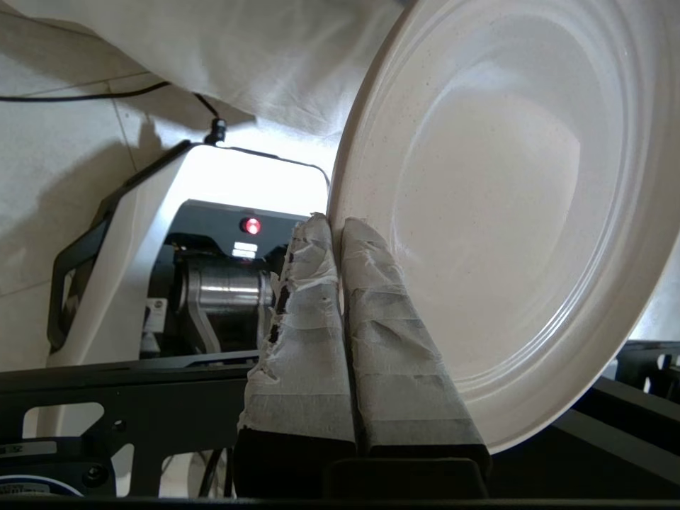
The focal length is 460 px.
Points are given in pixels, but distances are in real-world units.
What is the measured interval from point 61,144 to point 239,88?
387 mm

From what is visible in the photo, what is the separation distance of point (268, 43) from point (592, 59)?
0.452 metres

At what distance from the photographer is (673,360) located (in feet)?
1.815

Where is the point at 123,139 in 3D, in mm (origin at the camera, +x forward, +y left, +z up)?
(847, 413, 222)

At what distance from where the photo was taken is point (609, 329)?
0.731 ft

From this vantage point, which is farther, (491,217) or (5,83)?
(5,83)

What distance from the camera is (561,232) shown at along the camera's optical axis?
22.0cm

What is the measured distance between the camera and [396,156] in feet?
0.546

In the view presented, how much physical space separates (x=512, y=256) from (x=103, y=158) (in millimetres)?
834

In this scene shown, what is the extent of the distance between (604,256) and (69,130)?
866 millimetres

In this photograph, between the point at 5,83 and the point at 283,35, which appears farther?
the point at 5,83

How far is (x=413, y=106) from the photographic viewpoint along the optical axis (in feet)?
0.535

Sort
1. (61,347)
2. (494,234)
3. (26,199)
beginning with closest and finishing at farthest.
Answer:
(494,234) < (61,347) < (26,199)

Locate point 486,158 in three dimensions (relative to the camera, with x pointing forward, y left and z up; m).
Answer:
(0.191, -0.058, 0.039)

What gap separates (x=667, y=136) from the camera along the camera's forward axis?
0.686ft

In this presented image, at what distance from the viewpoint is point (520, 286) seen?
21.8 cm

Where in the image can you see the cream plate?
(523, 198)

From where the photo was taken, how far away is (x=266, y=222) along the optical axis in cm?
79.3
